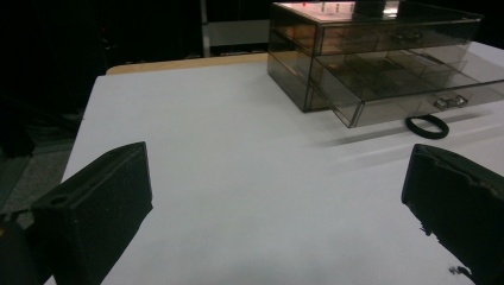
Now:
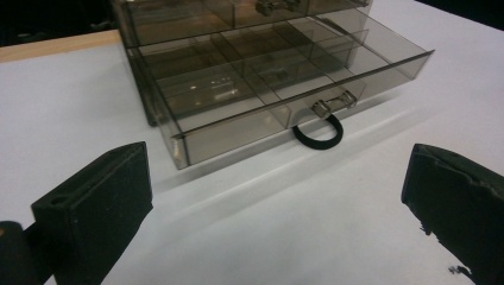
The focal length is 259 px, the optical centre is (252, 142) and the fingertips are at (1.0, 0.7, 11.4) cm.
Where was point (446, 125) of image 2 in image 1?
out of view
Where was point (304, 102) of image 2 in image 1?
[430, 98]
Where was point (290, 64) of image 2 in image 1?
[406, 79]
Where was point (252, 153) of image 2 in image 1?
[380, 135]
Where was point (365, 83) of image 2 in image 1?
[472, 92]
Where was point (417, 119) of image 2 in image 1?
out of view
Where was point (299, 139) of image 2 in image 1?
[413, 131]
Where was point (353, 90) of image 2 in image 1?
[463, 95]
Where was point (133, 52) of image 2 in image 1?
[315, 58]
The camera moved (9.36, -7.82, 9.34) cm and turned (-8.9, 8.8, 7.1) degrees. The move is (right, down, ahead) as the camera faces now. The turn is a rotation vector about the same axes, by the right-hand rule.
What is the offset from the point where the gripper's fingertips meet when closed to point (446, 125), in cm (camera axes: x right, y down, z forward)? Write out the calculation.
Match in image 1: out of view, so can't triangulate
Estimated depth ≈ 24.3 cm
Right of the camera ≈ 18.4 cm
Down from the camera ≈ -1.7 cm
Offset = (right, down, depth) - fingertips = (18.4, -1.7, 24.3) - (1.0, 0.7, 11.4) = (17.4, -2.4, 12.9) cm
Is that point where the fingertips would close? no
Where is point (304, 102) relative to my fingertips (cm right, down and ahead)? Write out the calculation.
Match in image 1: (430, 98)
Lens distortion: small
Without the rotation = (430, 98) rotated by (8.9, -8.8, -7.1) degrees = (374, 42)
Disparity in x = 374 - 304 = 70 px
Pixels from centre = 374 - 252 = 122 px
Depth = (focal length * move right - pixels from centre * move ahead) / disparity = (259 * 9.36 - 122 * 9.34) / 70 = (2424.24 - 1139.48) / 70 = 1284.76 / 70 = 18.4 cm
Right of the camera = (x - centre x) * depth / focal length = (304 - 252) * 18.4 / 259 = 3.7 cm
Down from the camera = (y - centre y) * depth / focal length = (102 - 142) * 18.4 / 259 = -2.8 cm
Offset = (right, down, depth) - fingertips = (3.7, -2.8, 18.4) - (1.0, 0.7, 11.4) = (2.7, -3.5, 7.0) cm
Is that point where the fingertips would close? no
